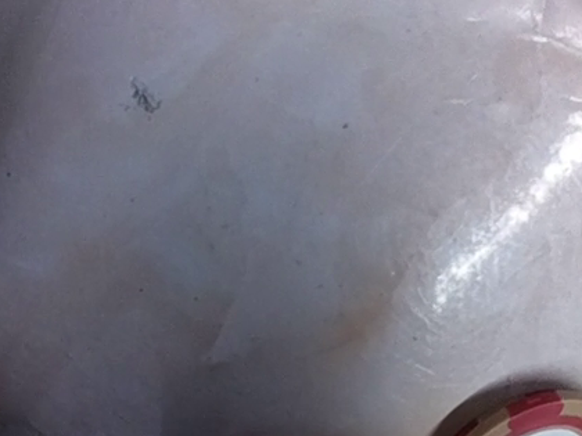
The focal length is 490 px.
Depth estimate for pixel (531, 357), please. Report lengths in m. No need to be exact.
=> 0.08
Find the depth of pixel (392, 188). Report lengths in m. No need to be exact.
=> 0.07
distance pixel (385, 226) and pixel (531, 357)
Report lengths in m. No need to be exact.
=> 0.04
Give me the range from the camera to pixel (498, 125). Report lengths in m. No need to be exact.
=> 0.07
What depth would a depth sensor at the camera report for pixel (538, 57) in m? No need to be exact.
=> 0.06
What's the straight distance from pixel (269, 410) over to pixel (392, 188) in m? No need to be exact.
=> 0.04
